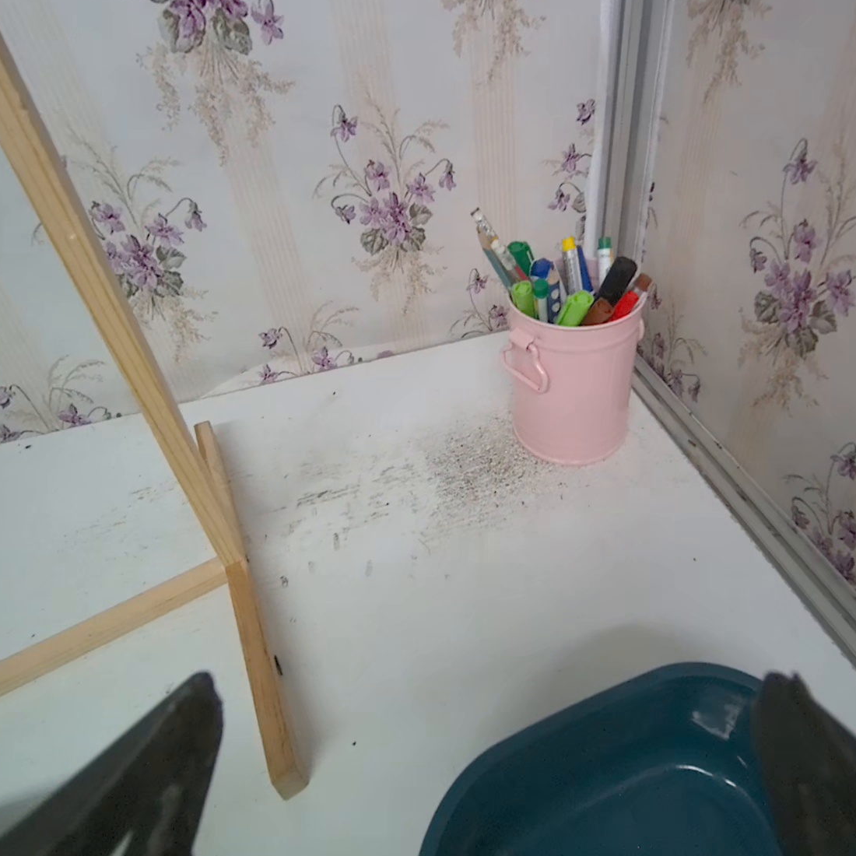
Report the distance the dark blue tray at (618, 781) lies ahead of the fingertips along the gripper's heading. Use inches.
3.1
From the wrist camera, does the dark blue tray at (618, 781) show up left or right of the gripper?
right
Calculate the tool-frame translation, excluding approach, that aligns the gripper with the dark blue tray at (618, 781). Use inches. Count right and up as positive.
[2.4, -6.3]
